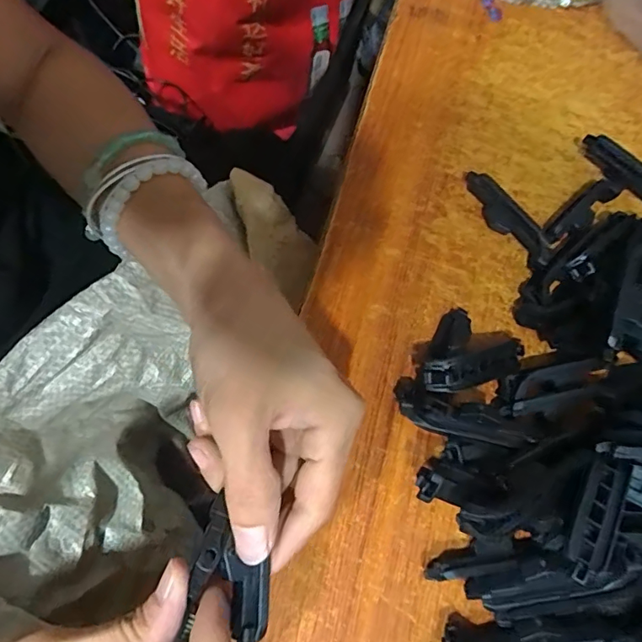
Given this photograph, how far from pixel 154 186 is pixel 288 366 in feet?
0.39

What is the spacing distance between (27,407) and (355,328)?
0.741ft

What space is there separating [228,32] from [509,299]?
0.46 m

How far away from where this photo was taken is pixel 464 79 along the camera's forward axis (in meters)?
0.37

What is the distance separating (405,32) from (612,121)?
0.17 m

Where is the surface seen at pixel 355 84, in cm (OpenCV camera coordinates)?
(7.9, -55.0, 115.0)

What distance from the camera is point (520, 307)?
29.8 cm

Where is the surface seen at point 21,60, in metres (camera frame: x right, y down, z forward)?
(-0.153, -0.133, 0.253)

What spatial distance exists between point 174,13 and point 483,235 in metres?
0.46

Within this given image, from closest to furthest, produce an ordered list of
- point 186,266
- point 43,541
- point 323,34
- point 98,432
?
1. point 186,266
2. point 43,541
3. point 98,432
4. point 323,34

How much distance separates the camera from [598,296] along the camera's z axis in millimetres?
277

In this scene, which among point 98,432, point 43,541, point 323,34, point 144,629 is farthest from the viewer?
point 323,34

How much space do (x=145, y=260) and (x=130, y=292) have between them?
0.09 meters

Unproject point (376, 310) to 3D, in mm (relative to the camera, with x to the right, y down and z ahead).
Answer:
(32, -6, 286)

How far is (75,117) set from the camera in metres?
0.26

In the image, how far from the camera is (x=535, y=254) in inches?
12.36

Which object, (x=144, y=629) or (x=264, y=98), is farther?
(x=264, y=98)

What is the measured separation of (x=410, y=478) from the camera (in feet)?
0.83

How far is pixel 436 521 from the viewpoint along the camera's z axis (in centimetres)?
24.8

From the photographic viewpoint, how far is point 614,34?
0.42m

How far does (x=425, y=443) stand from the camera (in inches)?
10.36

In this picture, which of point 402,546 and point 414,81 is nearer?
point 402,546

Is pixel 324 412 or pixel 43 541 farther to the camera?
pixel 43 541
